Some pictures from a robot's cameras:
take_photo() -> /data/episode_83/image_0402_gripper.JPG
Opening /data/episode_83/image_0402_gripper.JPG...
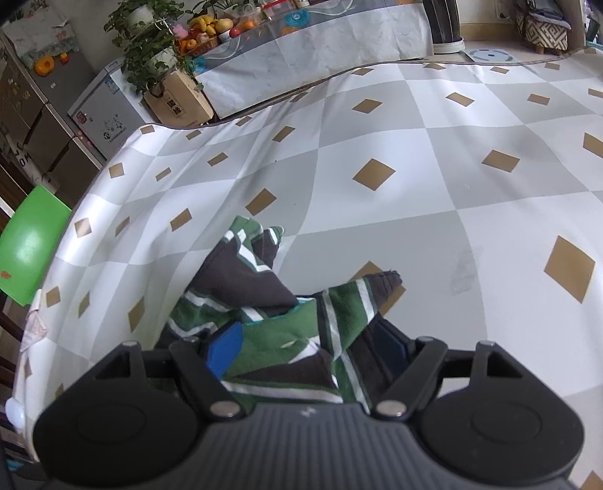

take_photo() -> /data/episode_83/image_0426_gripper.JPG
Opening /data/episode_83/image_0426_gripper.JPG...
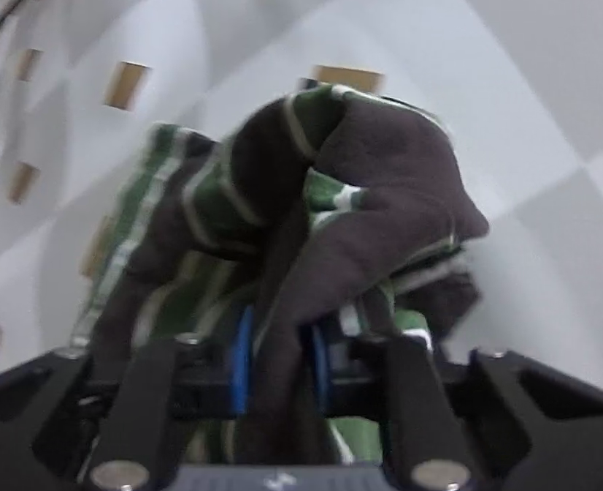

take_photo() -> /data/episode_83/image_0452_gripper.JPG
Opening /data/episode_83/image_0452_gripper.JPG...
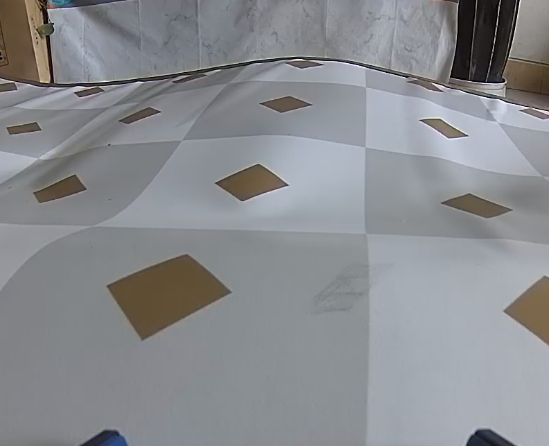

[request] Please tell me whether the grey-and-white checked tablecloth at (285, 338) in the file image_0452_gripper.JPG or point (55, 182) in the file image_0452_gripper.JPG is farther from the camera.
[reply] point (55, 182) in the file image_0452_gripper.JPG
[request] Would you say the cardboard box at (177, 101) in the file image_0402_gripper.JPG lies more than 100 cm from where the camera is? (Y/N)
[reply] Y
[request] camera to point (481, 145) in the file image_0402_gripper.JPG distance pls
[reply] roughly 30.5 cm
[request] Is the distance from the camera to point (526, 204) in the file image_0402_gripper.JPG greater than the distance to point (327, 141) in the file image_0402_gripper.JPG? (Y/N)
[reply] N
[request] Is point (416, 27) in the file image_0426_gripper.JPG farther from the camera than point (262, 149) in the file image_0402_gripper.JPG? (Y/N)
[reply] N
